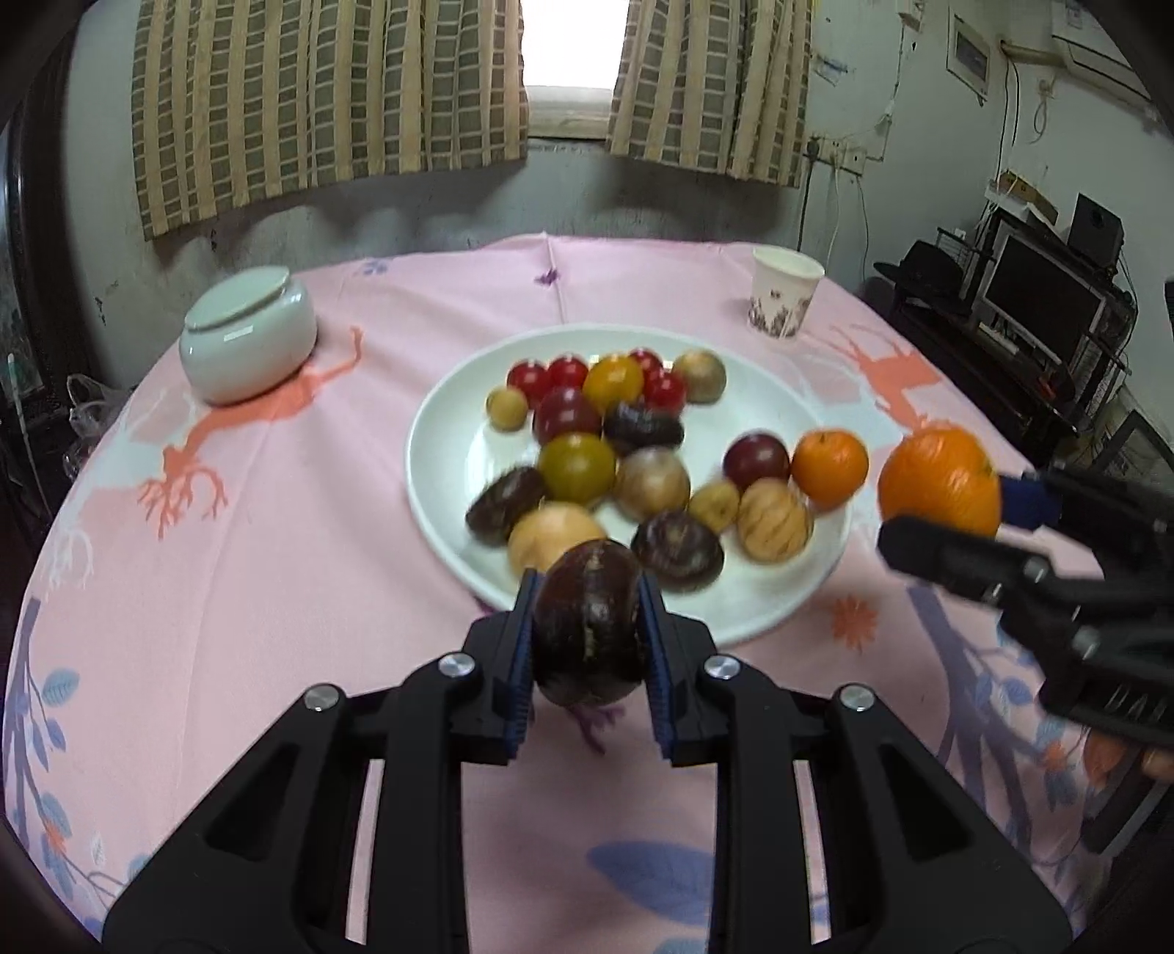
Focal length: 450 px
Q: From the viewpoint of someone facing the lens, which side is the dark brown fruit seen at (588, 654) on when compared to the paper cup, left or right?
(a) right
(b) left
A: (a)
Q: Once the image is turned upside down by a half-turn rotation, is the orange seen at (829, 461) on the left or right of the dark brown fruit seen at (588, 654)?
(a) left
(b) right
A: (a)
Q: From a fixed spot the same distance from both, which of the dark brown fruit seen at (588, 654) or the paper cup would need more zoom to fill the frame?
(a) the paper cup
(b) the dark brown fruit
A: (b)
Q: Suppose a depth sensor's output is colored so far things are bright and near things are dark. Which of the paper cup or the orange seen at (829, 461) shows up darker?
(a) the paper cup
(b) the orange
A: (b)
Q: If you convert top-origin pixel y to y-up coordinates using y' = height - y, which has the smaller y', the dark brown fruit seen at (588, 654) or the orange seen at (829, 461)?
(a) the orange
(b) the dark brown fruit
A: (b)
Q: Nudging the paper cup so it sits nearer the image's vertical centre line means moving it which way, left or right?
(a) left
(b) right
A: (a)
